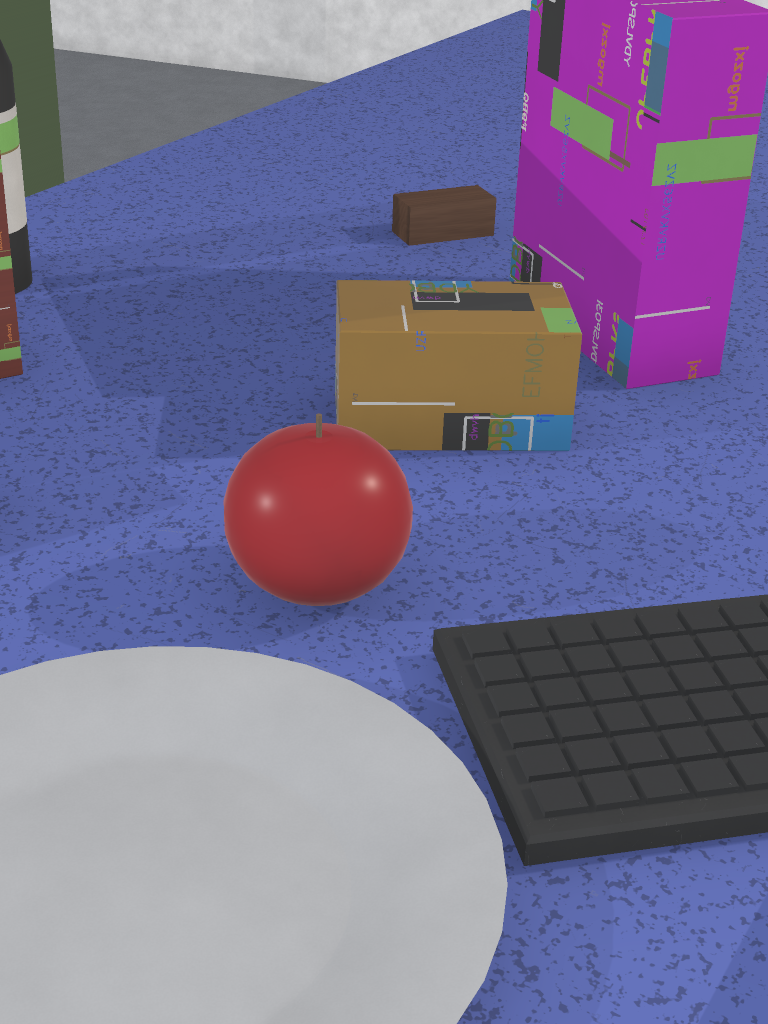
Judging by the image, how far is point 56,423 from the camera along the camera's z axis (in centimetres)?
79.6

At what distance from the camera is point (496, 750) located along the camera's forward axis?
55.2 centimetres

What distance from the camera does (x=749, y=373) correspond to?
878 mm

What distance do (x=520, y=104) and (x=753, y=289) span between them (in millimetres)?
457

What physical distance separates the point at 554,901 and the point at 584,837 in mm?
25

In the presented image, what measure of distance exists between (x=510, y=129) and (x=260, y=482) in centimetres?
77.1

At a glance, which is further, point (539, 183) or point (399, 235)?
point (399, 235)

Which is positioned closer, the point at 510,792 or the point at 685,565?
the point at 510,792

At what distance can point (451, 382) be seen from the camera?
762 mm

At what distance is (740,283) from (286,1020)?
686mm

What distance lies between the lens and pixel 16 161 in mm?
917

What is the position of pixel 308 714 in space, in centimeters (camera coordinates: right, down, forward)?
(-2.9, 7.7, 56.8)

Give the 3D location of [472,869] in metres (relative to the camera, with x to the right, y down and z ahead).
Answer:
(0.029, 0.119, 0.496)

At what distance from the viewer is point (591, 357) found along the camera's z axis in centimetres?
88.6

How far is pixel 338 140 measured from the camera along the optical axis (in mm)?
1256

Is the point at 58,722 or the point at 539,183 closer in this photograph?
the point at 58,722

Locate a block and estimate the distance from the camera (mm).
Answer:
[443,215], 1043 mm

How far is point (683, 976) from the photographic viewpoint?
479 millimetres
